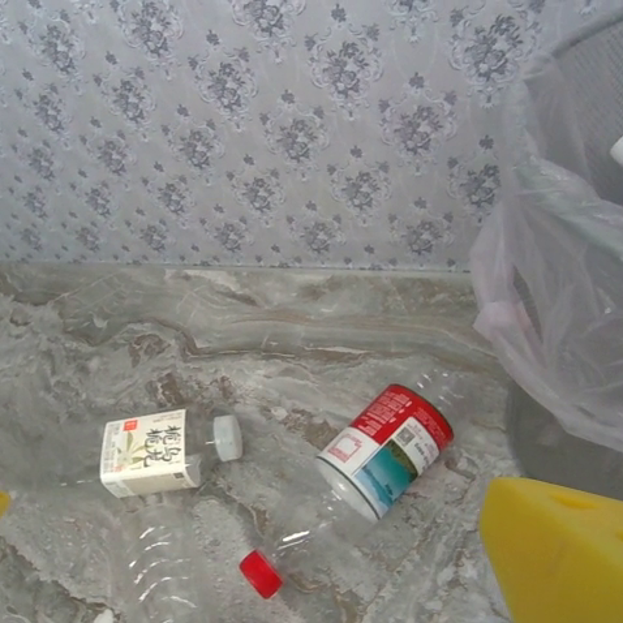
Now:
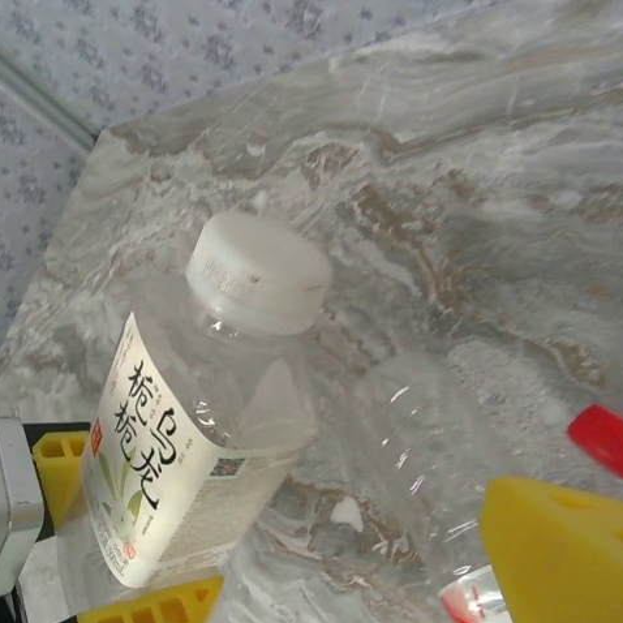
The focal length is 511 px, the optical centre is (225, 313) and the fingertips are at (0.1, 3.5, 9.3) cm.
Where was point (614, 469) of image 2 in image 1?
[259, 593]
